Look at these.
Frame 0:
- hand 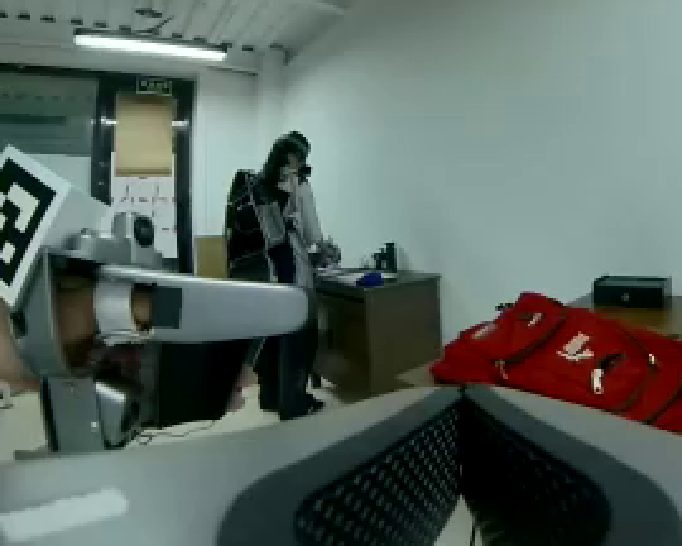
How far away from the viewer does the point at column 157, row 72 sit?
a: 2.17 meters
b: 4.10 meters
b: 4.10 meters
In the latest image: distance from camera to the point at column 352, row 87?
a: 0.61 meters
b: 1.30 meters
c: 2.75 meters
c: 2.75 meters
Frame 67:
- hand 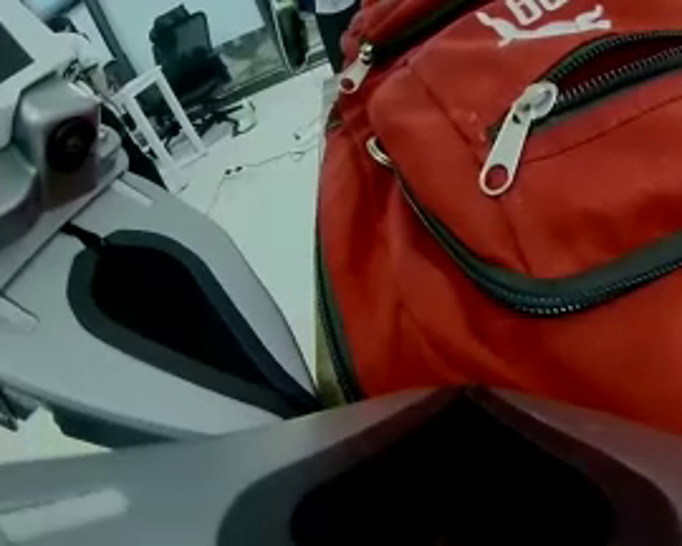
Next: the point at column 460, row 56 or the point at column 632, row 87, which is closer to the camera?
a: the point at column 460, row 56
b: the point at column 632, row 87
b: the point at column 632, row 87
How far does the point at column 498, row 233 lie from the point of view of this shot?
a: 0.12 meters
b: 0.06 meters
a: 0.12 meters
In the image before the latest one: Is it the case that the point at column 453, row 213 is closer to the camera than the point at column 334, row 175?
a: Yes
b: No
a: Yes
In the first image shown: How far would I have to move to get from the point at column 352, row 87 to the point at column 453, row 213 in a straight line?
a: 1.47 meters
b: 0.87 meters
a: 1.47 meters
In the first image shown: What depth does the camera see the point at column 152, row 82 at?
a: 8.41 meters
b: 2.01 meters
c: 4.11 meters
c: 4.11 meters
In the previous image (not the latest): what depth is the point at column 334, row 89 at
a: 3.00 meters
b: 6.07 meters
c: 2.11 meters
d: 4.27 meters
a: 3.00 meters
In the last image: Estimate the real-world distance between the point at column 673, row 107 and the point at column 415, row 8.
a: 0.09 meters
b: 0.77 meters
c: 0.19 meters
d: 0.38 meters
c: 0.19 meters
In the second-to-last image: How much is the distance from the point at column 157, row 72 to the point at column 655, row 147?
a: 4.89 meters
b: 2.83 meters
a: 4.89 meters
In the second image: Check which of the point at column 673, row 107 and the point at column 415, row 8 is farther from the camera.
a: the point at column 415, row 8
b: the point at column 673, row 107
a: the point at column 415, row 8
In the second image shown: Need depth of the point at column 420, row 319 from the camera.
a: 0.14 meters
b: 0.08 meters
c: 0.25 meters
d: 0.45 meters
a: 0.14 meters
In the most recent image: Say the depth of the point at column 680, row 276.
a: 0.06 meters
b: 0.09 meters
b: 0.09 meters
